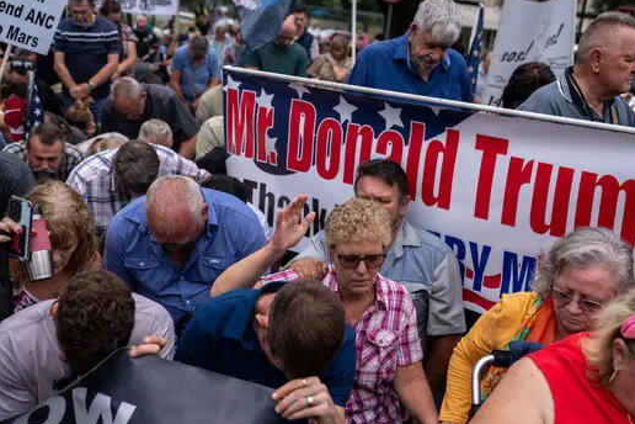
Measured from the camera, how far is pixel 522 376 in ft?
7.57

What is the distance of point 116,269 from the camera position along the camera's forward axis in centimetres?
404

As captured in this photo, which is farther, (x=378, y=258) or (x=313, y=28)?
(x=313, y=28)

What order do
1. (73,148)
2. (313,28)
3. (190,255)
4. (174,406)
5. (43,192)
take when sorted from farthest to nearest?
(313,28) → (73,148) → (190,255) → (43,192) → (174,406)

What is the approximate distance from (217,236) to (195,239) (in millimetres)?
122

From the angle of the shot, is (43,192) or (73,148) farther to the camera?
(73,148)

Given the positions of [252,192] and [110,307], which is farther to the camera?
[252,192]

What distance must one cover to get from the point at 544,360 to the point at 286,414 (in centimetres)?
70

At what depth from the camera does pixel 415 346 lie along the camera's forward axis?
135 inches

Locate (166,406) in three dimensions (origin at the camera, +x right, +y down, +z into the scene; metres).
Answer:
(-0.40, 0.52, 2.40)

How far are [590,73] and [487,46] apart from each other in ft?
109

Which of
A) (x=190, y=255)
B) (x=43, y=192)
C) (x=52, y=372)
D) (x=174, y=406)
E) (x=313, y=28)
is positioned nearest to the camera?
(x=174, y=406)

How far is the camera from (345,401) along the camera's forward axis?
297 centimetres

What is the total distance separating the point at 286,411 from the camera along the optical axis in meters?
2.38

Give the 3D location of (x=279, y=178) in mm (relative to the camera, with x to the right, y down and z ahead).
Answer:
(-190, -171, 4532)

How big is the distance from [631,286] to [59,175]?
12.6ft

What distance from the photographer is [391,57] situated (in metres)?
5.06

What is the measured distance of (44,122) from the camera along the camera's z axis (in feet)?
19.5

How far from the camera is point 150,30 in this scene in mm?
20051

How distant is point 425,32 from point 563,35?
3.44m

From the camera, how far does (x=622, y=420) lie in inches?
88.3

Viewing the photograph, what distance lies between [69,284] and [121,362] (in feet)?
1.15

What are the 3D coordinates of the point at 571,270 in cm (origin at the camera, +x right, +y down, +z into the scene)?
(84, 19, 295)
